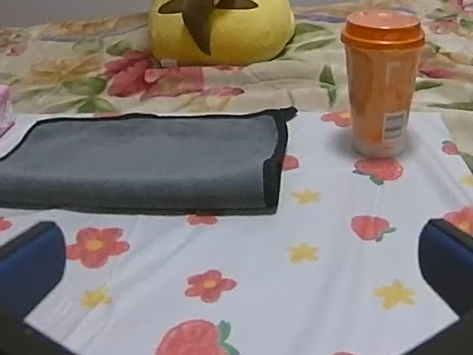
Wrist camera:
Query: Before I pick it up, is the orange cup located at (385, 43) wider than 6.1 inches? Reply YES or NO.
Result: NO
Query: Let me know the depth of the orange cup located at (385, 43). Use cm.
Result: 47.2 centimetres
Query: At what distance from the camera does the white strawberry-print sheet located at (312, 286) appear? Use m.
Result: 0.359 metres
